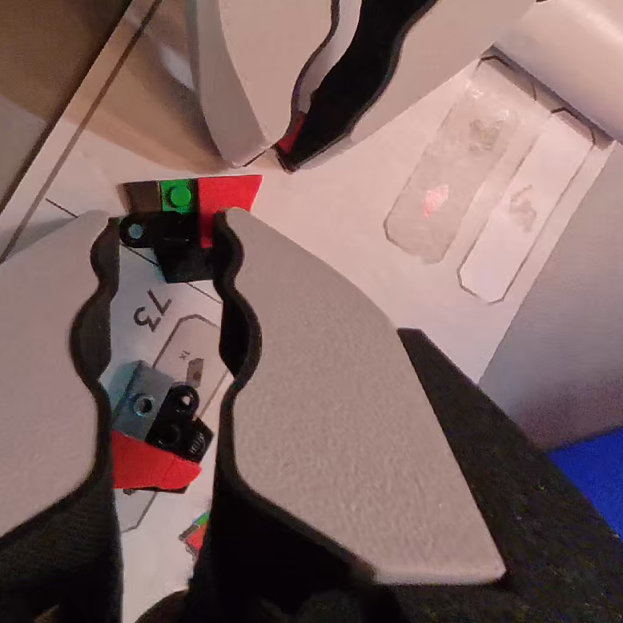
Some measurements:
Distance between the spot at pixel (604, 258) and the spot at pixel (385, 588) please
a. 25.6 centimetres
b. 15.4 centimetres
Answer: b
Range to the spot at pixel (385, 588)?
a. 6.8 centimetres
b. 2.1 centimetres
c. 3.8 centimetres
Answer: a
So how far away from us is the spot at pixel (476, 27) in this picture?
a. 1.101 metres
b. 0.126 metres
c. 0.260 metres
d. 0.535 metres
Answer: b
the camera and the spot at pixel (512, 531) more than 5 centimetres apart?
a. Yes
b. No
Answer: a
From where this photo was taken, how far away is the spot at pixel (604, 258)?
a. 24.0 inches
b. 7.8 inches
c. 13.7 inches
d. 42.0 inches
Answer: b
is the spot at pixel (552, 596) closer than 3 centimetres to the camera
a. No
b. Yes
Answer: a
